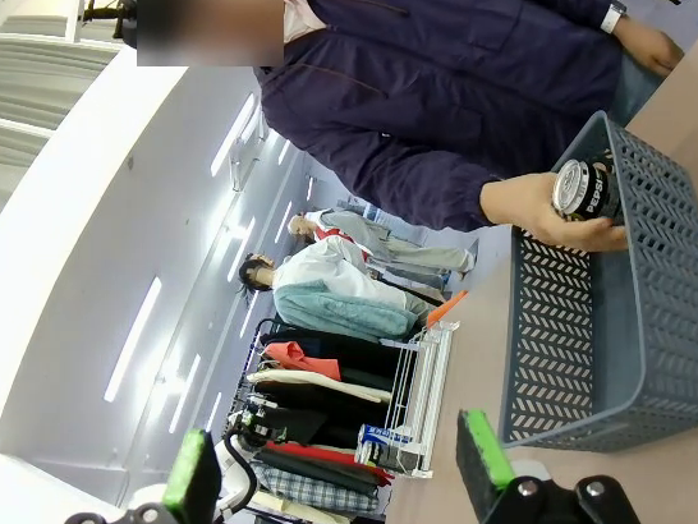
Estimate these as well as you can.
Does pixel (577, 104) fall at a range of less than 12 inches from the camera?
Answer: no
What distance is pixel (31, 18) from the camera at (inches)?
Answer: 103.5 inches from the camera.
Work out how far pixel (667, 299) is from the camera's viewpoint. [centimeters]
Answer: That's 30.1 centimeters.
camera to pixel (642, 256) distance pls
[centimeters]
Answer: The camera is 32.3 centimeters from pixel (642, 256).
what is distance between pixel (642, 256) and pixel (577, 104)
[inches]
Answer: I'd say 15.3 inches.
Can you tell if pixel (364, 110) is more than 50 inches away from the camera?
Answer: no
